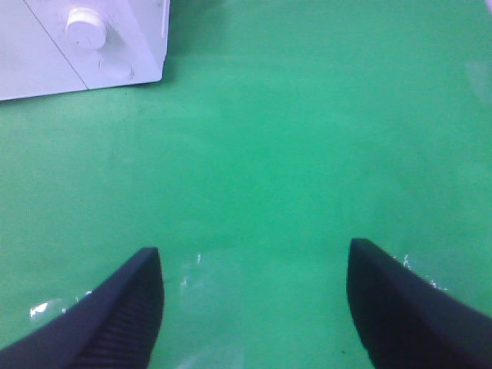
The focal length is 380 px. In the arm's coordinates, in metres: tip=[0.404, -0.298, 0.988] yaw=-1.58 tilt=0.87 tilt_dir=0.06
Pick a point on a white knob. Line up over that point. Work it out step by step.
White knob: pixel (86, 30)
Where the gripper would land: (260, 341)
Offset right in the image ≈ -0.157 m
Offset up in the image ≈ 0.264 m
Image right, in the arm's axes = (cos(yaw), sin(yaw)) = (cos(-1.58), sin(-1.58)) = (-0.009, -1.000)
Image up, in the arm's axes = (-sin(yaw), cos(yaw)) = (1.000, -0.009)
Move = offset right × image right + offset up × image up = -0.157 × (-0.009, -1.000) + 0.264 × (1.000, -0.009) = (0.265, 0.155) m
New position = tip + move = (0.404, -0.298) + (0.265, 0.155) = (0.669, -0.143) m
Length of the move = √(0.265² + 0.155²) = 0.307 m
Lined up already (within 0.02 m)? 0.307 ≥ 0.02, so no
